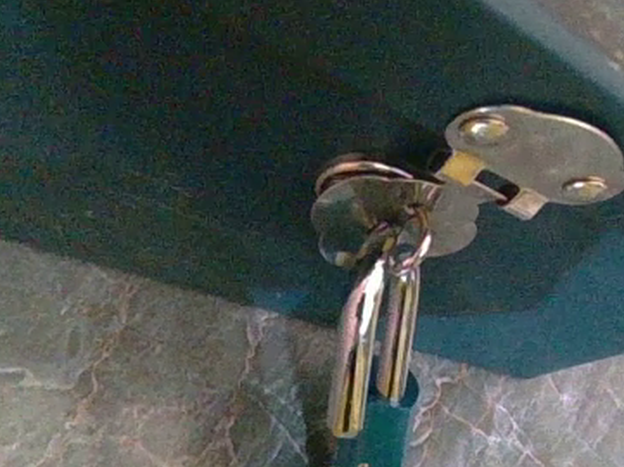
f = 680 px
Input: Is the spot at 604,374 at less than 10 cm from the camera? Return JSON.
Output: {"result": false}
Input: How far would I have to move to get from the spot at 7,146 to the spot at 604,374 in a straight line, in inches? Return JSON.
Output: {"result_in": 6.0}
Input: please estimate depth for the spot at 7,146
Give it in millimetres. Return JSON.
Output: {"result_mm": 79}
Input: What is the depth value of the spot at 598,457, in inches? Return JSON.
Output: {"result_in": 6.3}
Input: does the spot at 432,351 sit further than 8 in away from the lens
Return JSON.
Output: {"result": false}
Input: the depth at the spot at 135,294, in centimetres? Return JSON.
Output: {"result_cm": 10.7}
